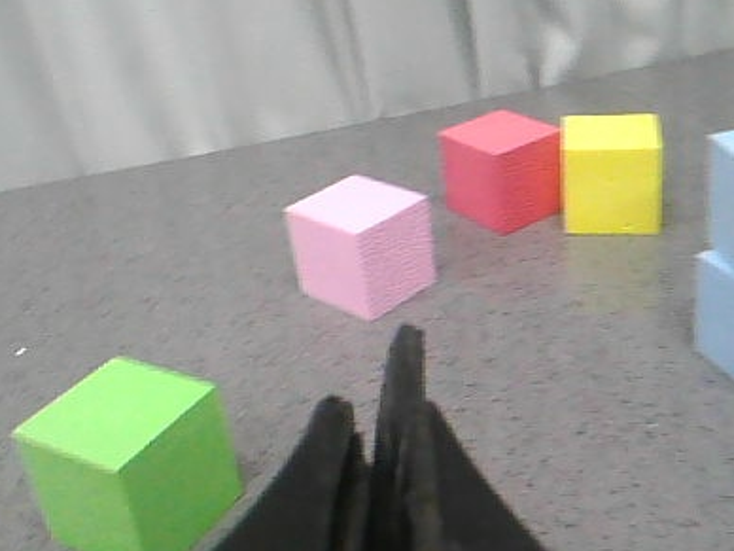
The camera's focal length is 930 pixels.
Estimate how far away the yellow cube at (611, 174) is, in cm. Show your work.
True size ≈ 7.8 cm
Opposite edges: (611, 116), (611, 231)
Size in the image = 231 − 116 = 115 px
Depth = focal length × true size / size in the image = 930 × 7.8 / 115 = 63.1 cm
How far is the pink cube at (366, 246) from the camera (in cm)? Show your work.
True size ≈ 8.4 cm
Opposite edges: (296, 261), (429, 234)
Size in the image = √((429 − 296)² + (261 − 234)²) = 136 px
Depth = focal length × true size / size in the image = 930 × 8.4 / 136 = 57.4 cm
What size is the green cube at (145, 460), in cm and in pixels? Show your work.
True size ≈ 9.3 cm
Opposite edges: (49, 531), (220, 406)
Size in the image = √((220 − 49)² + (531 − 406)²) = 212 px
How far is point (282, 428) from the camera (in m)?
0.469
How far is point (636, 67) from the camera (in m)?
0.917
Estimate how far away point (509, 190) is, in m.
0.617
